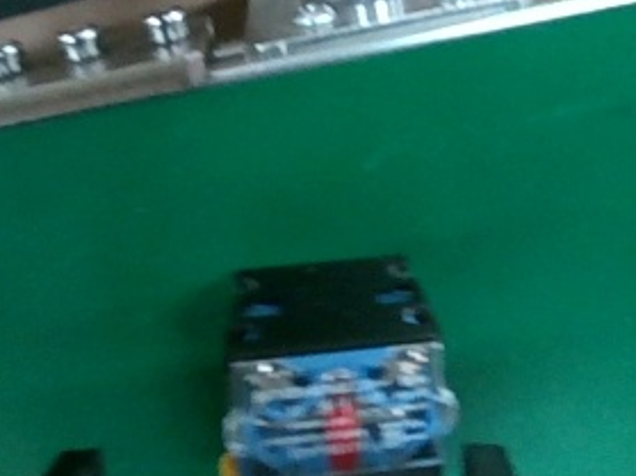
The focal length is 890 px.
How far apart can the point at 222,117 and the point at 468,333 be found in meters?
0.06

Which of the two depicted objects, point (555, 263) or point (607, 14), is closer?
point (607, 14)

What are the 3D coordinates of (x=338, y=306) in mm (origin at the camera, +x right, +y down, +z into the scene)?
(4, 11, 150)

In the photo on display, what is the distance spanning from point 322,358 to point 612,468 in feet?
0.27

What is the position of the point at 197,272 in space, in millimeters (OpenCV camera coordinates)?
(-22, 6, 161)

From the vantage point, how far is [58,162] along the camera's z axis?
150 mm

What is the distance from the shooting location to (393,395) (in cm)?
14.0

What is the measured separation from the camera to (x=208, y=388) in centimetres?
17.3

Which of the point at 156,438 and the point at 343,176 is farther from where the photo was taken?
the point at 156,438

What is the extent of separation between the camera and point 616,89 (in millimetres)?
148

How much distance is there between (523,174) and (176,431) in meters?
0.08

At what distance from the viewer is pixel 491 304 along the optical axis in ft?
0.55

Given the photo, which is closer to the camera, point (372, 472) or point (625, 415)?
point (372, 472)

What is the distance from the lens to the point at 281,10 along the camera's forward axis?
0.512 ft

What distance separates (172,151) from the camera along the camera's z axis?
0.15 metres

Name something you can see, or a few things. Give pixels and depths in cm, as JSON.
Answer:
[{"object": "yellow button", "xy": [333, 452], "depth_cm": 14.0}]

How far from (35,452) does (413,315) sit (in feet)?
0.27

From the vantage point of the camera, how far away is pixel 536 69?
14.5 centimetres
